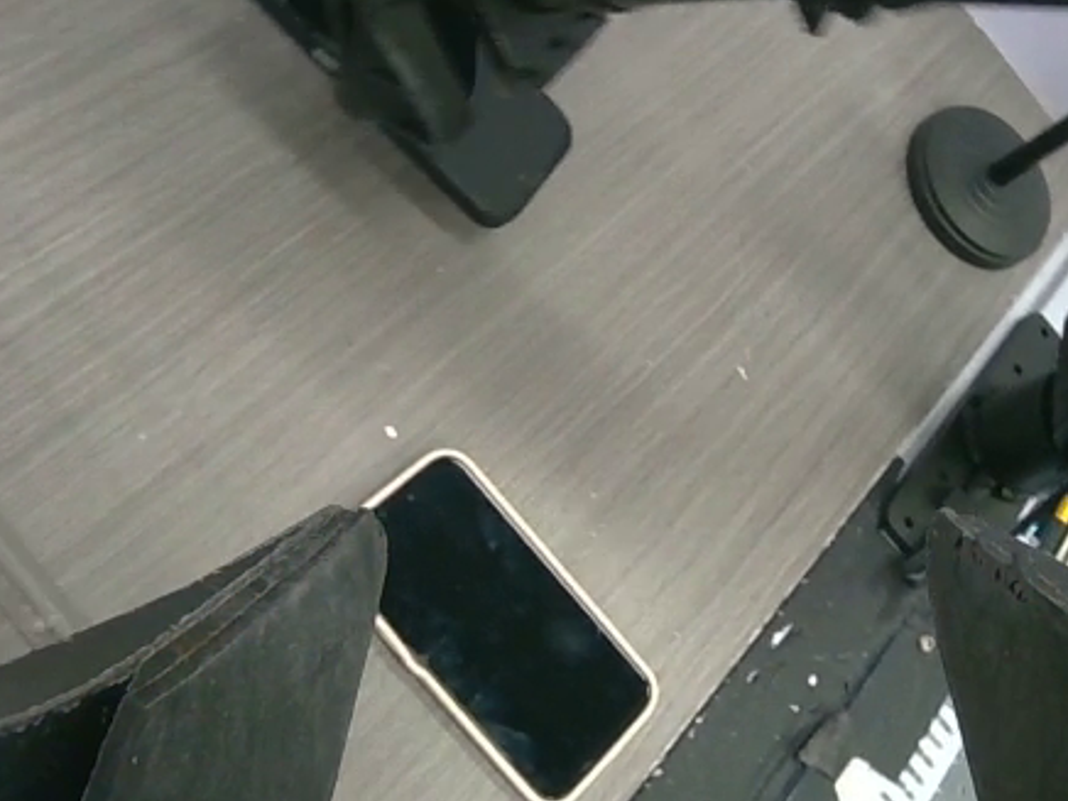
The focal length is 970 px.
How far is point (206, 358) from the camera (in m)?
0.391
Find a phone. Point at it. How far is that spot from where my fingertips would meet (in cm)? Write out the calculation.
Where the fingertips would meet: pixel (651, 532), depth ≈ 14.9 cm
Phone: pixel (483, 616), depth ≈ 40.5 cm
Ahead = object depth - fingertip depth = 40.5 - 14.9 = 25.6 cm
Right of the fingertips ≈ -7.7 cm
Down from the fingertips ≈ 6.7 cm
Total distance = √(ahead² + right² + down²) = √(25.6² + (-7.7)² + 6.7²) = 27.6 cm
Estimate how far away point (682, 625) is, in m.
0.456
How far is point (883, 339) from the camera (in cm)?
56.0
